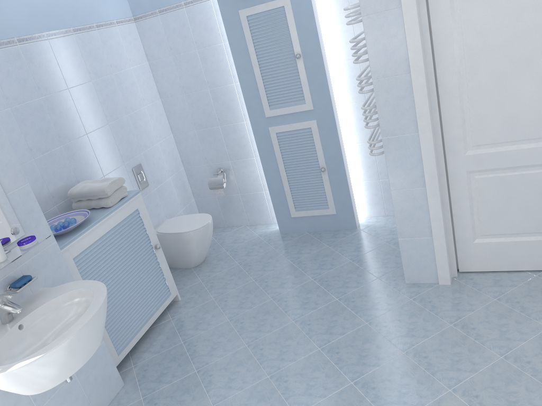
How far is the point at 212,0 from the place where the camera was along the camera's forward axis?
3685 mm

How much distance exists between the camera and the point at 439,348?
2467 mm

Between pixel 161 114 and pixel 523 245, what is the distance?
3.05 metres

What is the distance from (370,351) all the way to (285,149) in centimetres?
181

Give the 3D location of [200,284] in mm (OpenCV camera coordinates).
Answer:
(-554, 646, 3711)

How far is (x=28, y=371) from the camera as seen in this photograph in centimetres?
178

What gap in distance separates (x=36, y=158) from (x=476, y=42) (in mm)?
2672

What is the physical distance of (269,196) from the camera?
14.1 feet

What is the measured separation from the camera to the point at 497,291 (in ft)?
9.08

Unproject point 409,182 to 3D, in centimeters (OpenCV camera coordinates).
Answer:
(81, -12, 275)

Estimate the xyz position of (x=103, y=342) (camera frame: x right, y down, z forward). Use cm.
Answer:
(-96, 81, 270)

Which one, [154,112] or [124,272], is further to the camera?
[154,112]

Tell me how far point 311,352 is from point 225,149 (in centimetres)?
215

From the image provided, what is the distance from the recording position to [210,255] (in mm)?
4151

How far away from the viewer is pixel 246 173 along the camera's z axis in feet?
14.0

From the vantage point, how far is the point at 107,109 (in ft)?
11.8

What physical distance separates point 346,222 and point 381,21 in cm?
187

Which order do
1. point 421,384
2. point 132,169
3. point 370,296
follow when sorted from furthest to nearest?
point 132,169, point 370,296, point 421,384

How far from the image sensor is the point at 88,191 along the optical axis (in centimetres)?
301

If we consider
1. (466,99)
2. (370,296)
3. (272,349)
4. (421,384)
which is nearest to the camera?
(421,384)

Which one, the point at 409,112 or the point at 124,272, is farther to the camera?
the point at 124,272

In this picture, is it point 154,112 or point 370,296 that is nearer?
point 370,296

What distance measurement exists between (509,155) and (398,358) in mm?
1269
